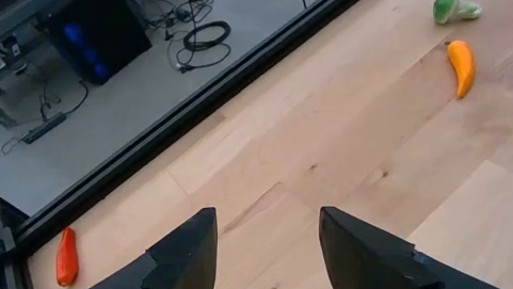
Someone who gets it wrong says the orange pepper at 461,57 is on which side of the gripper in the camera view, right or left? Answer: left
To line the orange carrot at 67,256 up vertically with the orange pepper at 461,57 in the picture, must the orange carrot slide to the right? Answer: yes
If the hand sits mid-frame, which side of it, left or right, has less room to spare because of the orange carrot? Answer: left
